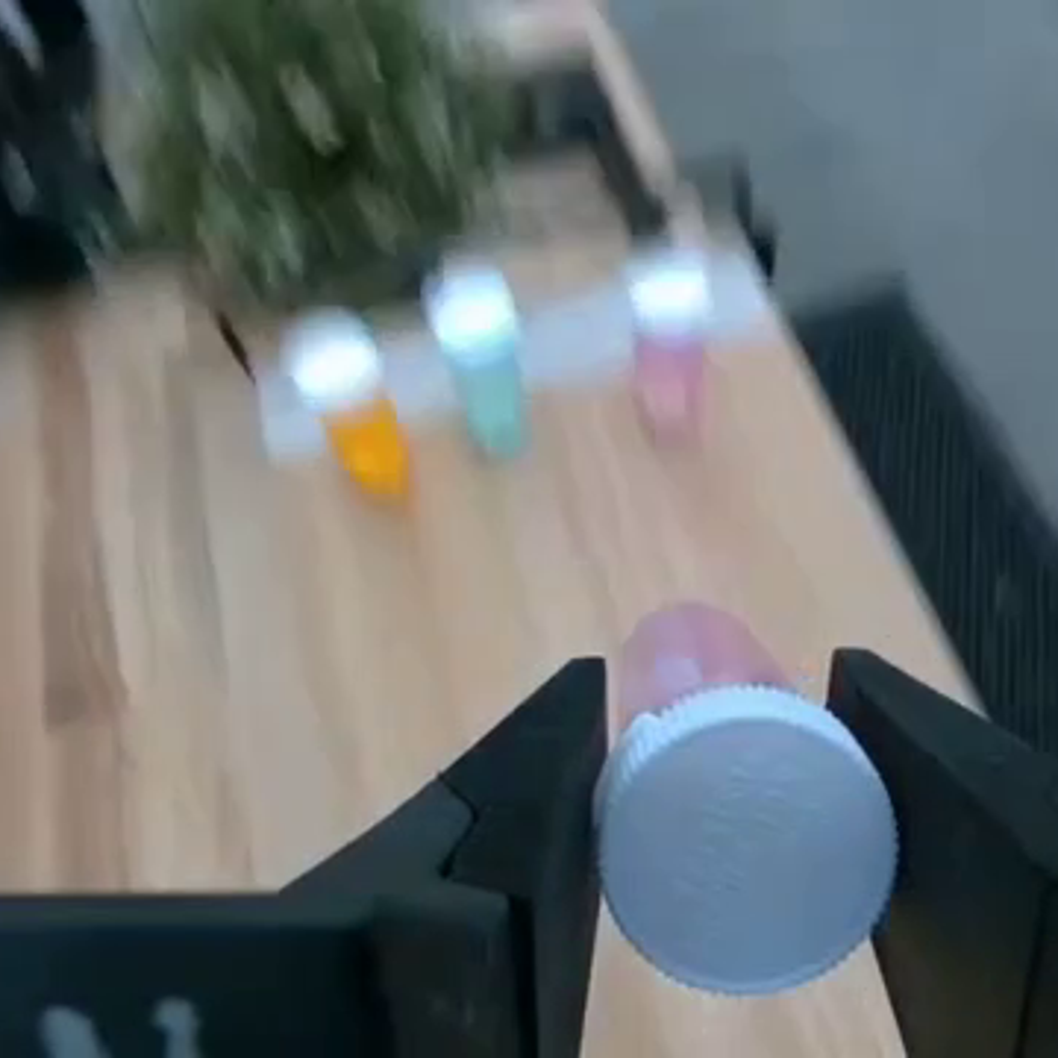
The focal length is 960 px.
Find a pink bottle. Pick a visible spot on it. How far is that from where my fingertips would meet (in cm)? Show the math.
Where the fingertips would meet: pixel (709, 696), depth: about 10.9 cm
Pink bottle: pixel (733, 809), depth: about 8.3 cm
Ahead = object depth - fingertip depth = 8.3 - 10.9 = -2.6 cm
Right of the fingertips: about 0.0 cm
Down from the fingertips: about 0.6 cm
Total distance = sqrt(ahead^2 + right^2 + down^2) = sqrt((-2.6)^2 + 0.0^2 + 0.6^2) = 2.7 cm
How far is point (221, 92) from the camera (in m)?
0.363
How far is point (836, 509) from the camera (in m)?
0.326
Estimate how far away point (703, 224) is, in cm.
39.1
